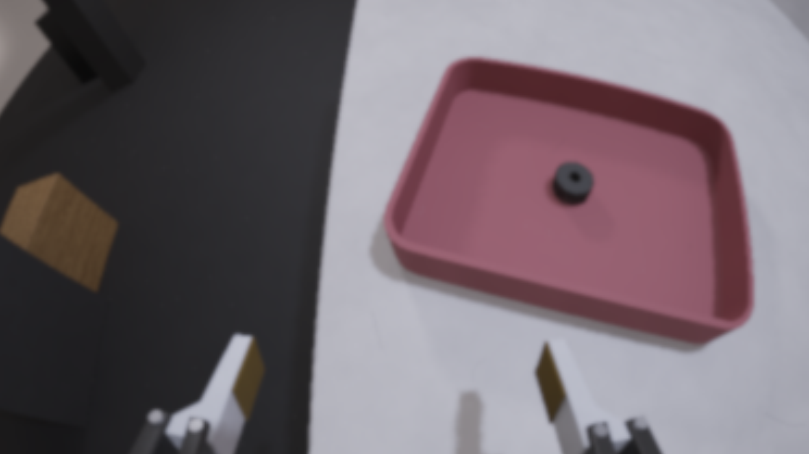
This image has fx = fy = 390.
**Question:** Shift needed to aim at the gear, excluding any forward motion (cm)? Use signs: + is right and down.
**Answer:** [+10.6, -1.9]

**Question:** How far must you still advance to be level with the gear (cm)?
**Answer:** 11.8

**Question:** How should I move, left or right, to get my gripper in line with the tray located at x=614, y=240?
**Answer:** right

